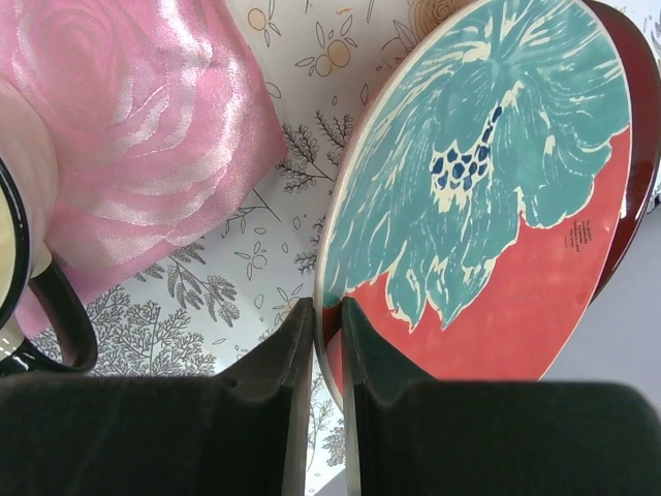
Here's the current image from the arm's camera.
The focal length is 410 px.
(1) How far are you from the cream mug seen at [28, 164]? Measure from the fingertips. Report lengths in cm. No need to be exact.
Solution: About 10 cm.
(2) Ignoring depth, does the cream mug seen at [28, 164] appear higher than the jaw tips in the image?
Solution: Yes.
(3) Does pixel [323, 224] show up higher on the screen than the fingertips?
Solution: Yes.
